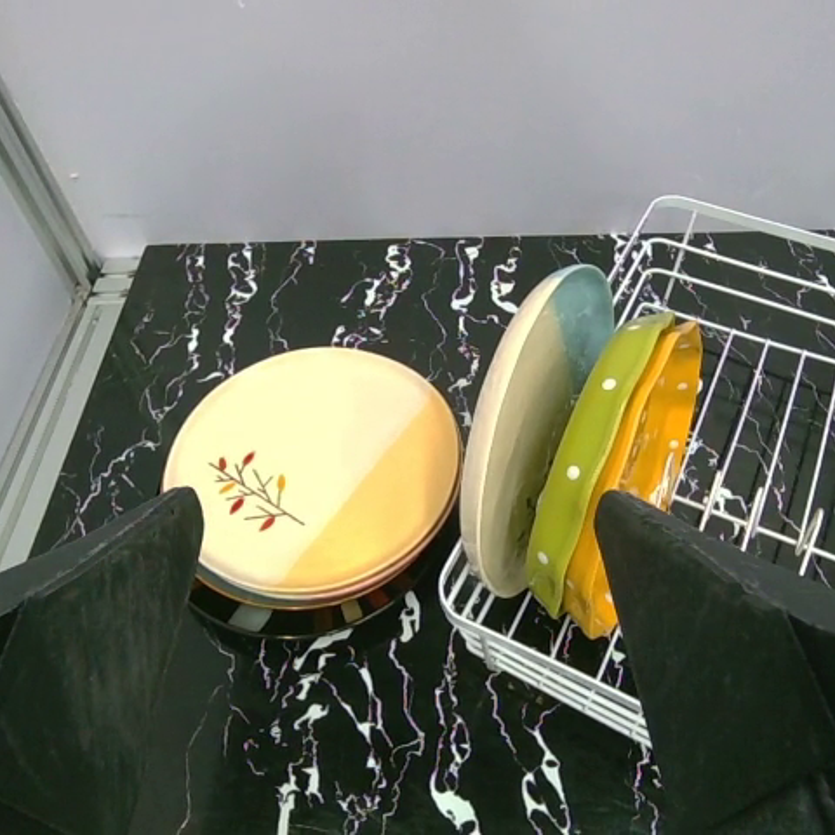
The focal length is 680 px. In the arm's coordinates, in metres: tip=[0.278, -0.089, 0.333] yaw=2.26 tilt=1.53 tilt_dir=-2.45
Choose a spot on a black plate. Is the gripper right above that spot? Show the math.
Black plate: at (289, 614)
Spot straight below the gripper: (428, 789)
Error right in the picture ≈ -0.090 m
Error up in the picture ≈ 0.097 m
Picture right, in the arm's axes = (cos(yaw), sin(yaw)) = (cos(2.26), sin(2.26)) = (-0.636, 0.772)
Picture up, in the arm's axes = (-sin(yaw), cos(yaw)) = (-0.772, -0.636)
Move = error right · picture right + error up · picture up = -0.090 · (-0.636, 0.772) + 0.097 · (-0.772, -0.636) = (-0.018, -0.131) m
Target = tip + move = (0.278, -0.089) + (-0.018, -0.131) = (0.260, -0.220) m
Length of the move = √((-0.018)² + (-0.131)²) = 0.132 m
Lined up (within 0.02 m)? 0.132 ≥ 0.02, so no
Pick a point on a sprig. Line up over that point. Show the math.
Sprig: at (268, 498)
Spot straight below the gripper: (428, 789)
Error right in the picture ≈ -0.107 m
Error up in the picture ≈ 0.169 m
Picture right, in the arm's axes = (cos(yaw), sin(yaw)) = (cos(2.26), sin(2.26)) = (-0.636, 0.772)
Picture up, in the arm's axes = (-sin(yaw), cos(yaw)) = (-0.772, -0.636)
Move = error right · picture right + error up · picture up = -0.107 · (-0.636, 0.772) + 0.169 · (-0.772, -0.636) = (-0.062, -0.190) m
Target = tip + move = (0.278, -0.089) + (-0.062, -0.190) = (0.216, -0.279) m
Length of the move = √((-0.062)² + (-0.190)²) = 0.200 m
Lined up to begin with (within 0.02 m)? 0.200 ≥ 0.02, so no
